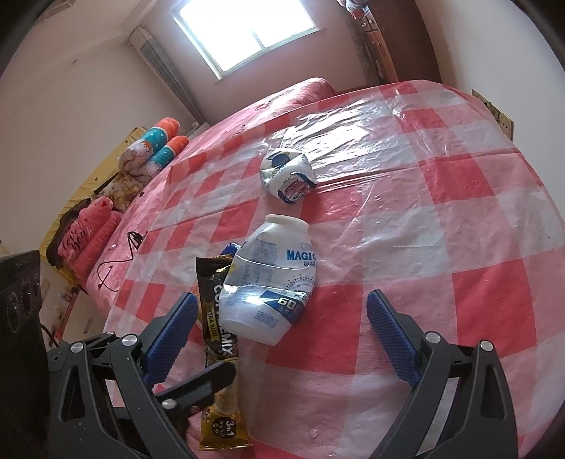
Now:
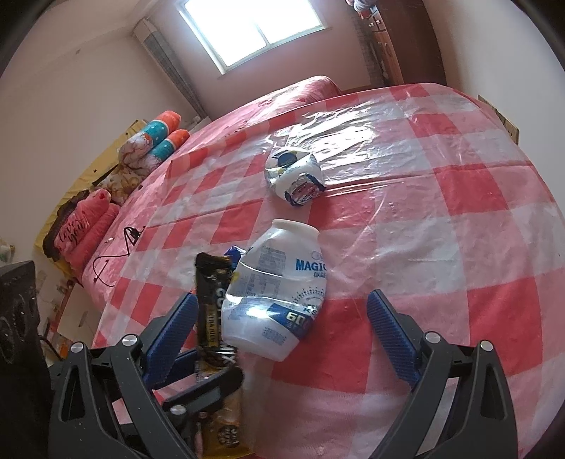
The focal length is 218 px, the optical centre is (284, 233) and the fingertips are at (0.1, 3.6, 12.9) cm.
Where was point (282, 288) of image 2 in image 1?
[274, 277]
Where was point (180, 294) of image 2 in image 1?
[180, 294]
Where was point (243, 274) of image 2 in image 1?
[239, 266]
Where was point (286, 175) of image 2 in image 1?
[279, 175]
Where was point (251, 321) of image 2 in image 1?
[245, 305]
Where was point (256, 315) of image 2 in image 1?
[250, 301]
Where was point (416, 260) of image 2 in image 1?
[401, 246]
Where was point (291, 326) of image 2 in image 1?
[282, 309]
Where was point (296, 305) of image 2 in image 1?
[288, 291]
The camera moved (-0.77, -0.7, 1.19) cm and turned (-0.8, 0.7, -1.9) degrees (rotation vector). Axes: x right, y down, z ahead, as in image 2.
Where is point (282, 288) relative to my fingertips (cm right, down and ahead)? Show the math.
In image 1: (274, 277)
Lens distortion: small
Corrected for the turn = (274, 277) rotated by (0.8, -0.7, 1.9) degrees = (270, 273)
Parallax in y = 273 − 288 = -15 px
Pixels from centre = 273 − 233 = 40 px
Depth = (focal length × move down − pixels from centre × move ahead) / parallax = (218 × (-0.7) − 40 × 1.19) / (-15) = (-152.6 − 47.6) / (-15) = -200.2 / (-15) = 13.3 cm
Right of the camera = (x − centre x) × depth / focal length = (282 − 284) × 13.3 / 218 = -0.1 cm
Down from the camera = (y − centre y) × depth / focal length = (288 − 233) × 13.3 / 218 = 3.4 cm
Offset = (right, down, depth) − fingertips = (-0.1, 3.4, 13.3) − (0.1, 3.6, 12.9) = (-0.2, -0.2, 0.4) cm
If I closed now, would that point be between the fingertips? maybe
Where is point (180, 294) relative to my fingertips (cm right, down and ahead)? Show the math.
In image 1: (180, 294)
Lens distortion: too large to triangulate
Estimated depth ≈ 20.0 cm
Right of the camera ≈ -10.7 cm
Down from the camera ≈ 6.3 cm
Offset = (right, down, depth) − fingertips = (-10.7, 6.3, 20.0) − (0.1, 3.6, 12.9) = (-10.8, 2.7, 7.1) cm
If I closed now, would that point be between the fingertips? no
